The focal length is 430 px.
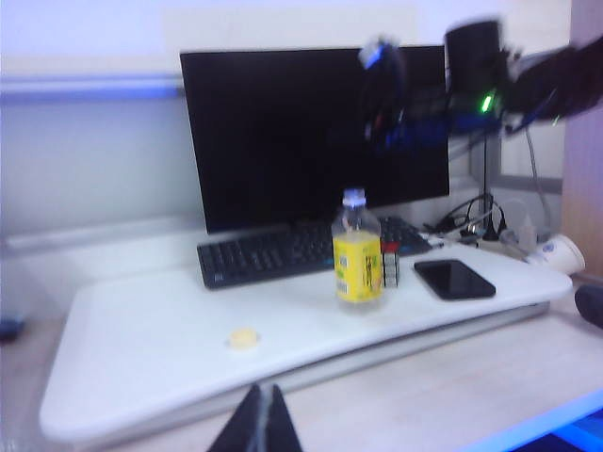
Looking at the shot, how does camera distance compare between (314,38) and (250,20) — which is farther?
(314,38)

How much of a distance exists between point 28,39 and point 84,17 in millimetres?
101

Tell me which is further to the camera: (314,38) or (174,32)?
(314,38)

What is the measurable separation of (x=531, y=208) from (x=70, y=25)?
1.053 metres

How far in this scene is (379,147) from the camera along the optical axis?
0.517 metres

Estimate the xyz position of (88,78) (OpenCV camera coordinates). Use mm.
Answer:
(-391, -263, 760)

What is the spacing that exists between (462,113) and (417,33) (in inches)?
26.23

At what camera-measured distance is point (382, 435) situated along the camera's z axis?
44.6 cm

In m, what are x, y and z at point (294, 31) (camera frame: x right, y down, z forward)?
(-0.032, -0.415, 0.911)

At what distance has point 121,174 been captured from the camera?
2.746 feet

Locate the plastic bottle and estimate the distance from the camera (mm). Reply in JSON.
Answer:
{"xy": [358, 254], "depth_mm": 571}

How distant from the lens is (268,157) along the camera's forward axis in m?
0.828

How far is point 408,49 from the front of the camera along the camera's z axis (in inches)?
34.61

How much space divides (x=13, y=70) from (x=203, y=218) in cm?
41.8

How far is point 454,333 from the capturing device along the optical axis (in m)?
0.615

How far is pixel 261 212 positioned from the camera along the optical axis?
849 mm

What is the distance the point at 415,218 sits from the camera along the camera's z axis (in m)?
1.115

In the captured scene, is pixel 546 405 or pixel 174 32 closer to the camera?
pixel 546 405
